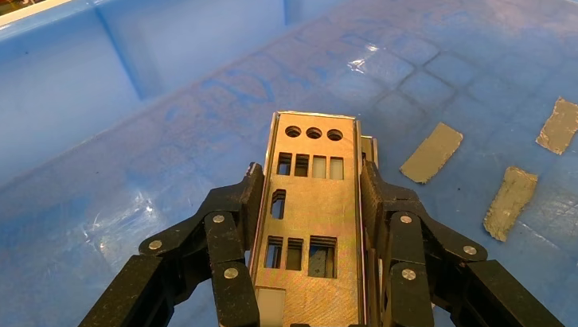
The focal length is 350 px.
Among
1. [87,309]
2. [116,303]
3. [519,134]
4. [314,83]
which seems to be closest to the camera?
[116,303]

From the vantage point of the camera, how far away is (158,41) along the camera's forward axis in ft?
0.759

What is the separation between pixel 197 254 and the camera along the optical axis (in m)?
0.112

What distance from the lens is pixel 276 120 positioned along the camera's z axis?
192 mm

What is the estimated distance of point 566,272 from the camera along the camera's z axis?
156 mm

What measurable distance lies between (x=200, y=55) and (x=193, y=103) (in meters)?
0.038

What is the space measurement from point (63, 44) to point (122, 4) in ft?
0.132

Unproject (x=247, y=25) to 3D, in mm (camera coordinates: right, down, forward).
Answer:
(-31, -106, 267)

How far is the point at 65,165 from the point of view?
0.223 metres

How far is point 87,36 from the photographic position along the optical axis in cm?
20.4

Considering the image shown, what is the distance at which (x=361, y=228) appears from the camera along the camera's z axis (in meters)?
0.151

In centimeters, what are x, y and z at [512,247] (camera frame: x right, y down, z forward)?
(10.9, 4.1, 16.5)

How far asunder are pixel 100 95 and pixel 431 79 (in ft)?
0.739

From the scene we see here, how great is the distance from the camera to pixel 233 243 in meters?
0.105

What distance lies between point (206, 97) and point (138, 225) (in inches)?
4.09

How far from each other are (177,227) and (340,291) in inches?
2.62

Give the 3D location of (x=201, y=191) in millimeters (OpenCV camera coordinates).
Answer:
(-51, 16, 203)

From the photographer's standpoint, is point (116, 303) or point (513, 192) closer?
point (116, 303)

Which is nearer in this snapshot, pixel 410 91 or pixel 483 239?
pixel 483 239

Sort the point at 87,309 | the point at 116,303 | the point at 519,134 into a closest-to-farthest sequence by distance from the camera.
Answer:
the point at 116,303
the point at 87,309
the point at 519,134

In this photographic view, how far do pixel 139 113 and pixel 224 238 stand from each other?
17.2cm

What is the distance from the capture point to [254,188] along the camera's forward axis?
0.477 ft
